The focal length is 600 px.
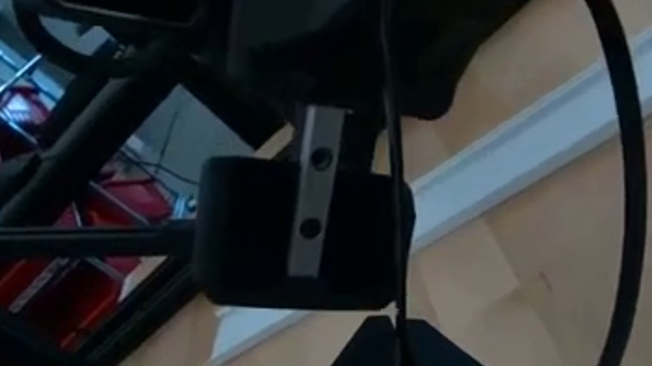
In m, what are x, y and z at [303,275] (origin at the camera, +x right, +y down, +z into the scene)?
(-0.006, 0.026, 0.170)

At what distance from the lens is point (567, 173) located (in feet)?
0.950

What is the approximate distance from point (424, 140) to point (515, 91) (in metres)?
0.067

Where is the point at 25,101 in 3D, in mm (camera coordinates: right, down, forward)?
(-1077, -288, 2204)

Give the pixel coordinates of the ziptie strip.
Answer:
[398,214]

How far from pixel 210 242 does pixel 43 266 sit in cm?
191.2

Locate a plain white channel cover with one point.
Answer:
[602,97]

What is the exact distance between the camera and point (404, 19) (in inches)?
5.47

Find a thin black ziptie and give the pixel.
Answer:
[394, 151]

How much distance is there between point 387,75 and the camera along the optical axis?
148 millimetres

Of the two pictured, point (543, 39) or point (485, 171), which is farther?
point (543, 39)

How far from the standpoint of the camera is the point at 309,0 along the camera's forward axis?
0.466ft

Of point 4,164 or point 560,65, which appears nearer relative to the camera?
point 560,65

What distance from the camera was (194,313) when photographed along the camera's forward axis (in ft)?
1.650

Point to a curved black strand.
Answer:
[634,186]

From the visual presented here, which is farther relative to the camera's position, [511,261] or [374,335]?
[511,261]

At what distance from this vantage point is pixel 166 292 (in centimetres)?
52.6

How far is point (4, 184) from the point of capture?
0.804m

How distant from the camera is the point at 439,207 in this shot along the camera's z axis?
1.122ft

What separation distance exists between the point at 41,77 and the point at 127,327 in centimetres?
217.0

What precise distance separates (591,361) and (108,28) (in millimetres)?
194
